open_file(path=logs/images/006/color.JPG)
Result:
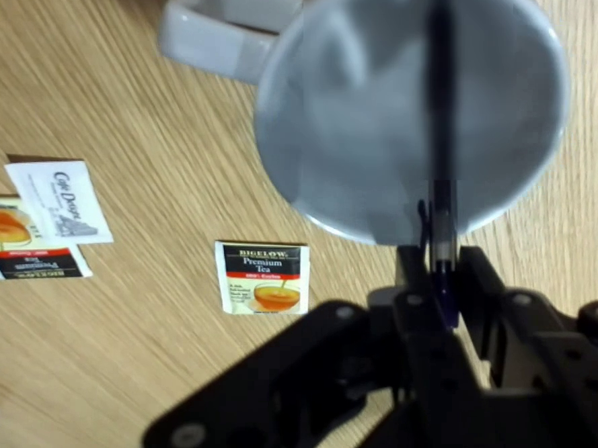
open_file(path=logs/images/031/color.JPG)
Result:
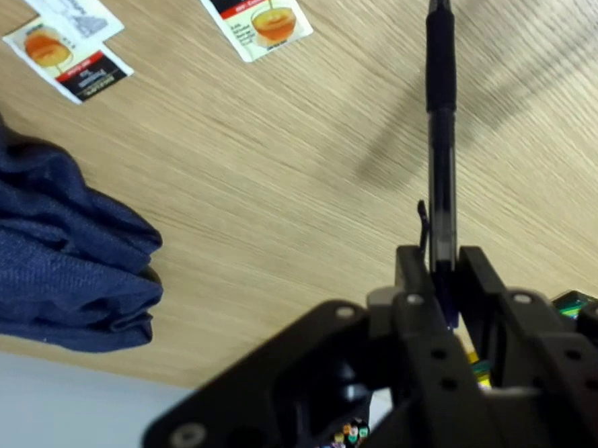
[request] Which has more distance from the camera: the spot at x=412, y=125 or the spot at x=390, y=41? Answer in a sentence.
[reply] Between the spot at x=390, y=41 and the spot at x=412, y=125, the one lying at greater depth is the spot at x=412, y=125.
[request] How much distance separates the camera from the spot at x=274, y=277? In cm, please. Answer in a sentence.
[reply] The camera sees the spot at x=274, y=277 at a depth of 60 centimeters.
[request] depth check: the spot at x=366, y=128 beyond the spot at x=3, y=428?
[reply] no
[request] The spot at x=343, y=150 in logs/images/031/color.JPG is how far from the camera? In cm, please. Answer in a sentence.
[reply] The camera sees the spot at x=343, y=150 in logs/images/031/color.JPG at a depth of 44 centimeters.
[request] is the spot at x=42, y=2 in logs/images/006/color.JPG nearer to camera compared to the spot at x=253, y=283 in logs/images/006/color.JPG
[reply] yes
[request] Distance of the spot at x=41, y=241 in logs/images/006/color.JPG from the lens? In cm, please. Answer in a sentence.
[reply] From where the picture was taken, the spot at x=41, y=241 in logs/images/006/color.JPG is about 30 centimeters away.
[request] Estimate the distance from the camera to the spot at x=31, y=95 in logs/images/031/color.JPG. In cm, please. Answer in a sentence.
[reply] The spot at x=31, y=95 in logs/images/031/color.JPG sits 40 centimeters from the camera.
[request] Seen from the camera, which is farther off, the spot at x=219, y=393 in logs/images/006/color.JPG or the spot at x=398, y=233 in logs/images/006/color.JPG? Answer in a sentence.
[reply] Between the spot at x=219, y=393 in logs/images/006/color.JPG and the spot at x=398, y=233 in logs/images/006/color.JPG, the one lying at greater depth is the spot at x=398, y=233 in logs/images/006/color.JPG.
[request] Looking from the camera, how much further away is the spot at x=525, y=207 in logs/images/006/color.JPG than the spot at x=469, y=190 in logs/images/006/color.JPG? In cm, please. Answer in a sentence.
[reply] Seen from the camera, the spot at x=525, y=207 in logs/images/006/color.JPG lies further off than the spot at x=469, y=190 in logs/images/006/color.JPG by about 9 centimeters.
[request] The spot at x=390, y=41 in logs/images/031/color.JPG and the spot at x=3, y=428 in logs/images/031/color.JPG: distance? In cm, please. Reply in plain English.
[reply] Straight-line distance, the spot at x=390, y=41 in logs/images/031/color.JPG to the spot at x=3, y=428 in logs/images/031/color.JPG: 71 centimeters.
